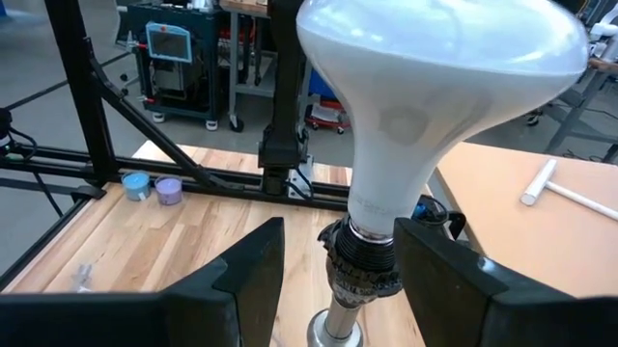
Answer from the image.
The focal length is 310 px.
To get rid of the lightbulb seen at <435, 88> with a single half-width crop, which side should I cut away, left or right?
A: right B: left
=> A
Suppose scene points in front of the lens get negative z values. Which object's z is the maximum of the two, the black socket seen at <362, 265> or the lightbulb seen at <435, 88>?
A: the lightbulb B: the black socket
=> A
